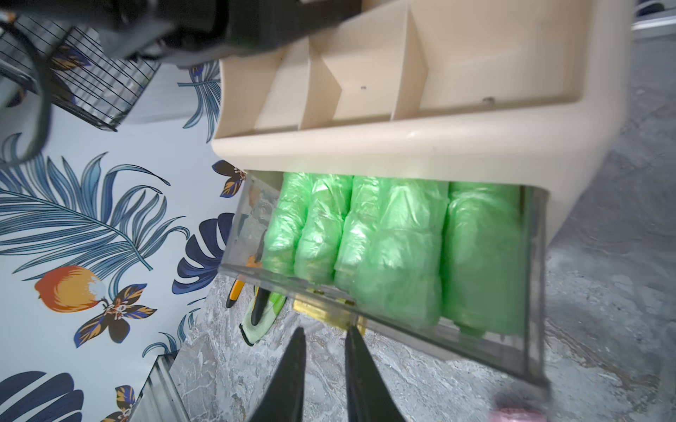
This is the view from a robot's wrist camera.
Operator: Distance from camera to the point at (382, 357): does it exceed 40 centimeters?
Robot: No.
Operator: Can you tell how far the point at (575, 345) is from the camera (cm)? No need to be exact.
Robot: Somewhere near 21 centimeters.
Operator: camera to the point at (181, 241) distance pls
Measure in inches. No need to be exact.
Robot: Around 20 inches.
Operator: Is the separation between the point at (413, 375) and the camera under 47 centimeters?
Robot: Yes.
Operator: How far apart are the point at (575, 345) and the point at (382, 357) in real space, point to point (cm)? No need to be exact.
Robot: Roughly 18 centimeters in a straight line.
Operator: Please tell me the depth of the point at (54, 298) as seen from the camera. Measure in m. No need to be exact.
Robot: Roughly 0.38 meters from the viewpoint.
